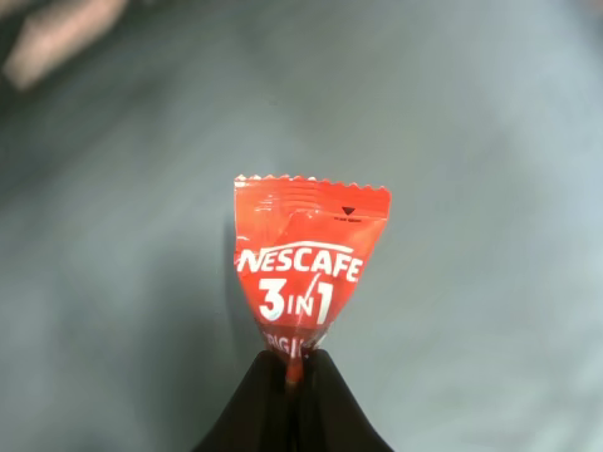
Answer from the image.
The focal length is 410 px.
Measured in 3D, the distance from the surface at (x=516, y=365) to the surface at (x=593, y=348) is 4.0 cm.
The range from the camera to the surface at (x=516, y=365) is 15.1 cm.
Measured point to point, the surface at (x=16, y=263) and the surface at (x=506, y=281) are 15.6 cm apart.
